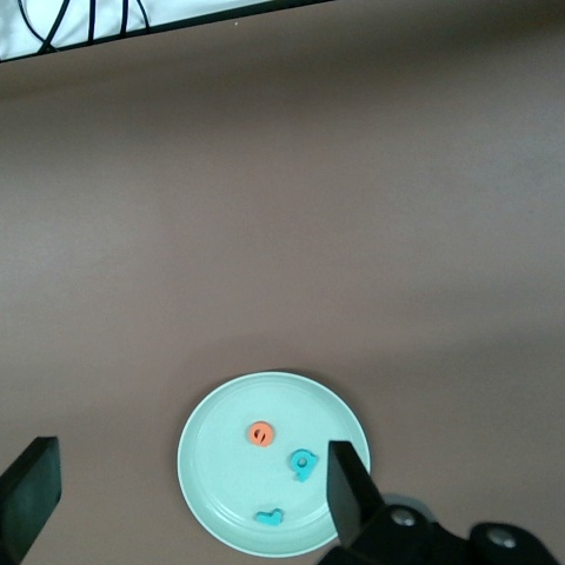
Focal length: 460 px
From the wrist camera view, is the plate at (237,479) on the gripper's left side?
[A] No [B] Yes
A
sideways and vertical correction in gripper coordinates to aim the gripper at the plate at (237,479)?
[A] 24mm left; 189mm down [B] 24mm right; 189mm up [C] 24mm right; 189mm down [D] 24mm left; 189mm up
C
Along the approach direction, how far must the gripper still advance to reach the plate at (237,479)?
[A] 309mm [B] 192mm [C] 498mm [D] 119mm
A
